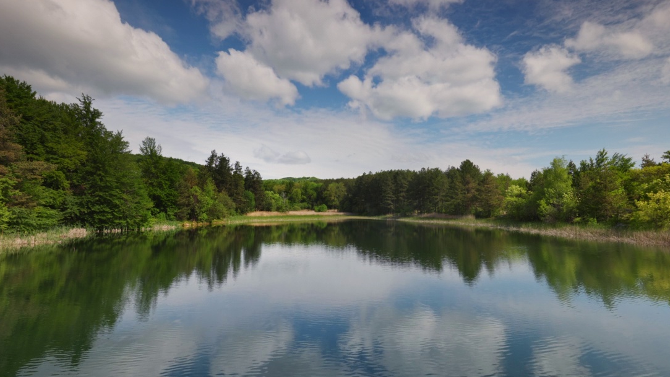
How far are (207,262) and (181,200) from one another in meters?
37.6

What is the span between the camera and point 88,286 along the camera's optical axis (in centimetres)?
1622

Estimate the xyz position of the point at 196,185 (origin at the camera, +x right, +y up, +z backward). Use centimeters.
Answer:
(-2633, 52, -6500)

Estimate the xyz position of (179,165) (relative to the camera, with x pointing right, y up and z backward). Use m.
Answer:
(-29.28, 4.26, -64.60)

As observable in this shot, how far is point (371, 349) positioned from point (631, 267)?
20.5 meters

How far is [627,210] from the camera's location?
38.8m

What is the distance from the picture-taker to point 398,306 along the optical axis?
44.9 ft

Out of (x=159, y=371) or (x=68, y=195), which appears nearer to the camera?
(x=159, y=371)

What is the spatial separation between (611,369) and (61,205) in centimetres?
4696

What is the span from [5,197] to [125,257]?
1176 cm

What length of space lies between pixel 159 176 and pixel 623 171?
69.4m

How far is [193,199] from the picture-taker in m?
59.6

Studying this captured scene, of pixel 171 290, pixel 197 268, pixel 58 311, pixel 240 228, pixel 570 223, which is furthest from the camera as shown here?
pixel 240 228

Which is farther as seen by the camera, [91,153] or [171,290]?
[91,153]

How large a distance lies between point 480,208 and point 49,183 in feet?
231

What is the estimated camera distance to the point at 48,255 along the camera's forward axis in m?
24.6

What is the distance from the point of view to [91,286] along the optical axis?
16342 millimetres

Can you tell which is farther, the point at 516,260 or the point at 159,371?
the point at 516,260

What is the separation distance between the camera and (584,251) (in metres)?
27.7

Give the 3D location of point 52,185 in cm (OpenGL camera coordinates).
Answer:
(-3105, 30, -3783)

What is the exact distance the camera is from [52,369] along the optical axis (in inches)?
323

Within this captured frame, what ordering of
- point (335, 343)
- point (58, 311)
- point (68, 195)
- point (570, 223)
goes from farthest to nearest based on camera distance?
1. point (570, 223)
2. point (68, 195)
3. point (58, 311)
4. point (335, 343)

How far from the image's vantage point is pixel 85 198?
3891 centimetres
